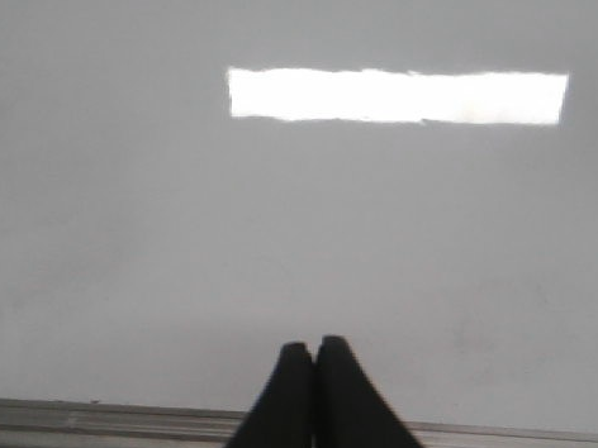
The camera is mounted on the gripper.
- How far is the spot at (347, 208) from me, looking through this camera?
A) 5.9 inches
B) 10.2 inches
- B
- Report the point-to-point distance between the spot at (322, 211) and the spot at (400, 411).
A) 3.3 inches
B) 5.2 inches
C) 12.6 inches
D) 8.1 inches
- A
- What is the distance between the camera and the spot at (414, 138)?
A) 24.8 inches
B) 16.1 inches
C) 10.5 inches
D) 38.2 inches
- C
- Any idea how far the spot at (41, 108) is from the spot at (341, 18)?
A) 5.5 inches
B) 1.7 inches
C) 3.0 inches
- A
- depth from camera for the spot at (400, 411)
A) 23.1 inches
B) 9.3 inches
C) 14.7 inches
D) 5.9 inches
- B
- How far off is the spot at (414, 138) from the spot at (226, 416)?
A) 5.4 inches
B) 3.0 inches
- A
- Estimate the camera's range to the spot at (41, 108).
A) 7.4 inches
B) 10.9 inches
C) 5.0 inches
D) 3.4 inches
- B
